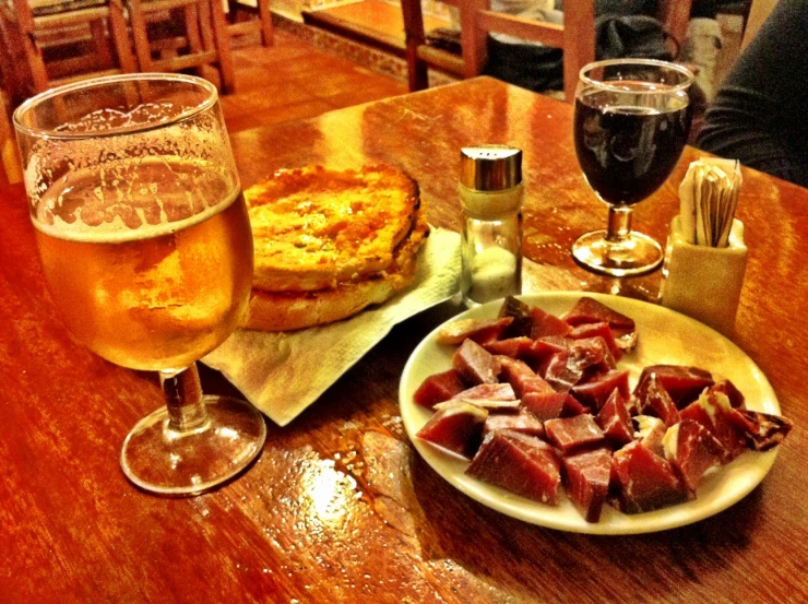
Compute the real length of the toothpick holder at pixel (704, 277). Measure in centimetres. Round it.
6 cm
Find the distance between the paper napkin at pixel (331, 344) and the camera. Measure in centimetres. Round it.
53 cm
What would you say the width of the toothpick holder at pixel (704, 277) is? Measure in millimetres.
42 mm
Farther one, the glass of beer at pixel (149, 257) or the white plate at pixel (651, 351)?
the white plate
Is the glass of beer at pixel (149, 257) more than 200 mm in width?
no
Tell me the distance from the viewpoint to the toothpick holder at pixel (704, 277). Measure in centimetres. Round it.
53 cm
